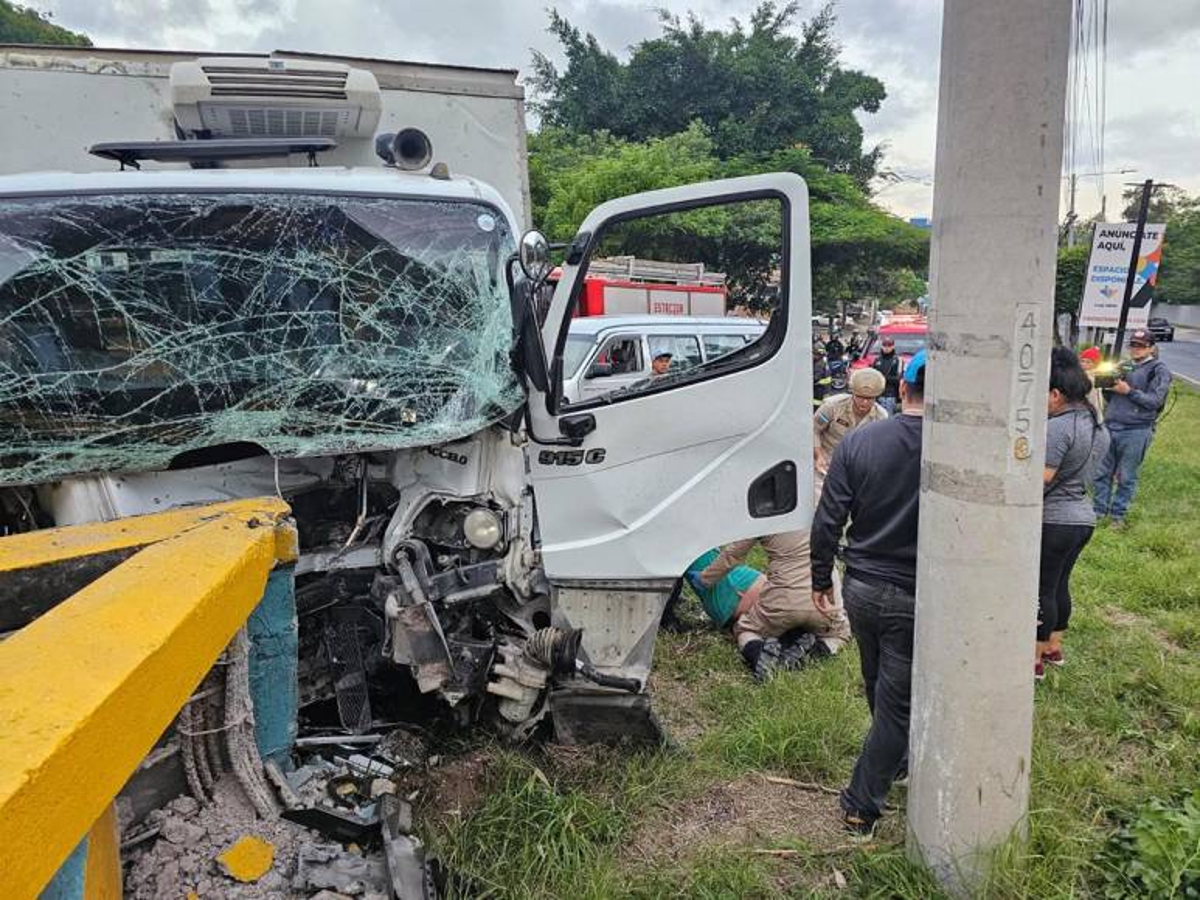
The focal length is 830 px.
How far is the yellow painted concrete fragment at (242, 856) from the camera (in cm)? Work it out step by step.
Edge pixels: (216, 859), (274, 859)
Real size ≈ 12.6 cm
Apparent size = 274 - 216 = 58 px
Distance from the camera = focal length * real size / apparent size = 830 * 12.6 / 58 = 180.3 cm
